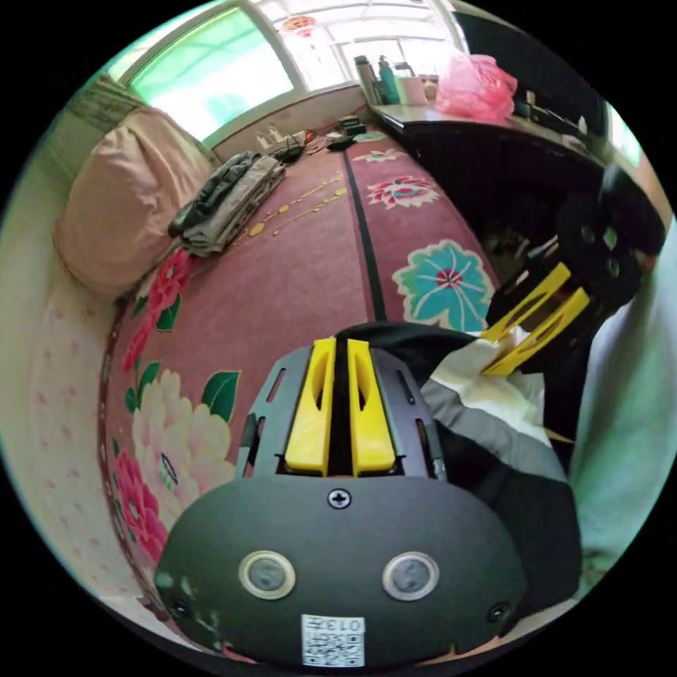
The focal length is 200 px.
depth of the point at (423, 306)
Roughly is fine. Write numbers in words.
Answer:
Twenty-six centimetres.
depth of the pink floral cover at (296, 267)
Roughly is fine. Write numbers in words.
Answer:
Thirty-seven centimetres.
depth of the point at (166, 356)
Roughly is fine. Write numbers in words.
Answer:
Forty-five centimetres.
